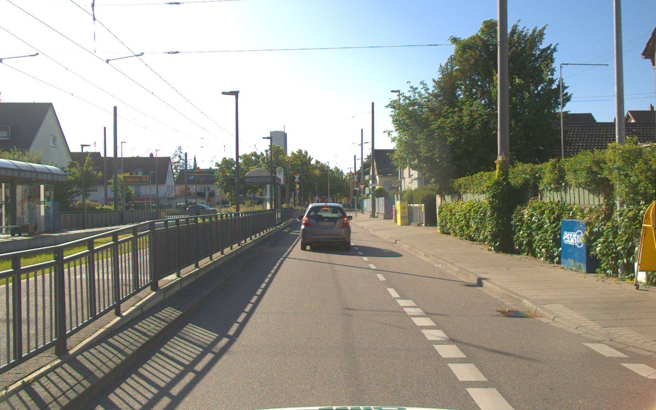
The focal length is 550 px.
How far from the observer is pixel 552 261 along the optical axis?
1300 cm

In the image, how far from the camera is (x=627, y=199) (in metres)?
9.85

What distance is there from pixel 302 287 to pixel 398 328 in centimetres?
354

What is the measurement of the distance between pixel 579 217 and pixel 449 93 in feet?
47.4

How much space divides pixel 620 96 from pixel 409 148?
17.6m

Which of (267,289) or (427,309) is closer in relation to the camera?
(427,309)

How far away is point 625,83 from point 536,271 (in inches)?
153

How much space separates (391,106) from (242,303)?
20.7 m

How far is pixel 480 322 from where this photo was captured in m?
7.24

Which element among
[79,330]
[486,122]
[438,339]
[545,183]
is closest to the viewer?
[79,330]

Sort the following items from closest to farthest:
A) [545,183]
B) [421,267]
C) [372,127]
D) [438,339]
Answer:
[438,339], [421,267], [545,183], [372,127]

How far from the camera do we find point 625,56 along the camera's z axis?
10170 millimetres

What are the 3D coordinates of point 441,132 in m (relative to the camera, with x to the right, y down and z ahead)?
(4.61, -2.81, 23.43)

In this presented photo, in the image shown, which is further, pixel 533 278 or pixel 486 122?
pixel 486 122

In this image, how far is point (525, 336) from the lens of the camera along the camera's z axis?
6.55 meters

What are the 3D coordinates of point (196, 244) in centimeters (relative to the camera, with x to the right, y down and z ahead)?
(-265, 80, 1069)

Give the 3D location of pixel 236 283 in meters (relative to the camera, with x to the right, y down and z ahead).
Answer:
(-1.85, 1.49, 10.54)

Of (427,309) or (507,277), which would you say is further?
(507,277)

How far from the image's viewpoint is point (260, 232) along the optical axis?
848 inches

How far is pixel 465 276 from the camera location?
11.8 metres

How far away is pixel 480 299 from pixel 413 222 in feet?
82.9

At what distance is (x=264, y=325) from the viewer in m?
6.90

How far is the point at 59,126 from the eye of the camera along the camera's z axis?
2387 inches
